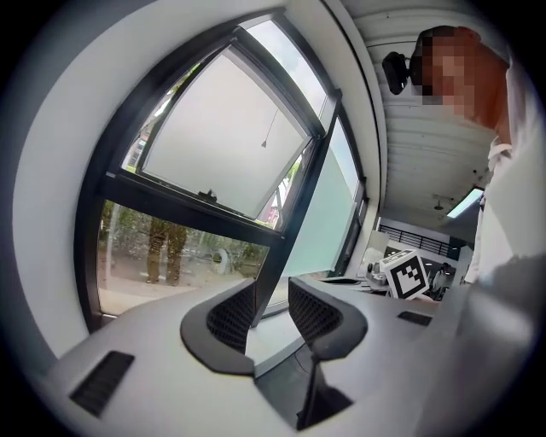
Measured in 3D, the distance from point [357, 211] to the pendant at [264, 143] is 2.13m.
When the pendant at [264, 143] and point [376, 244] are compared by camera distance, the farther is point [376, 244].
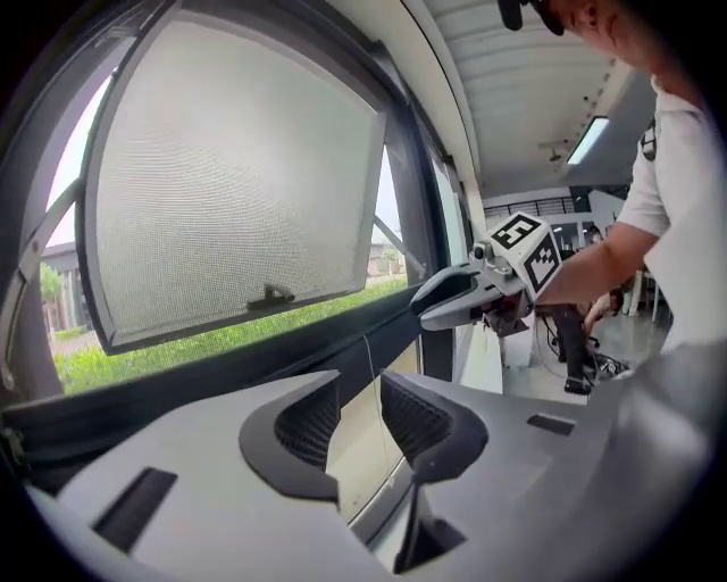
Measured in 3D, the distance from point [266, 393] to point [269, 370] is 0.07m.
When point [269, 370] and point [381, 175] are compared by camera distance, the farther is point [381, 175].
